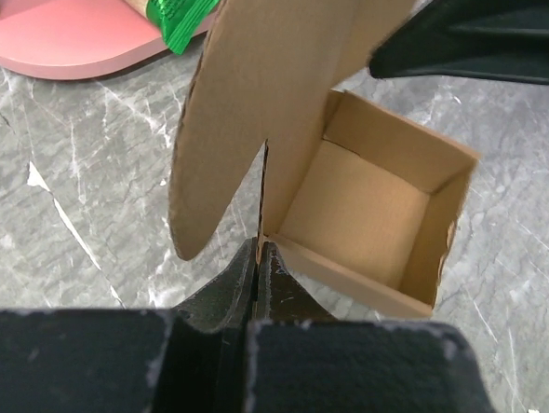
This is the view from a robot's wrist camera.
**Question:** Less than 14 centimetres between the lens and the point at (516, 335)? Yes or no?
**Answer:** no

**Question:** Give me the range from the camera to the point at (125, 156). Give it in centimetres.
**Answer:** The point at (125, 156) sits about 27.9 centimetres away.

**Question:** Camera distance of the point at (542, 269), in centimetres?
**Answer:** About 28.5 centimetres.

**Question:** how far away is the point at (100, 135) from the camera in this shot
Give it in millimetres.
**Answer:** That's 283 millimetres.

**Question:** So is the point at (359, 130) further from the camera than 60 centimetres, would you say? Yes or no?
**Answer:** no

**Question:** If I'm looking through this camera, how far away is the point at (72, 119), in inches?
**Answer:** Estimated at 11.2 inches.

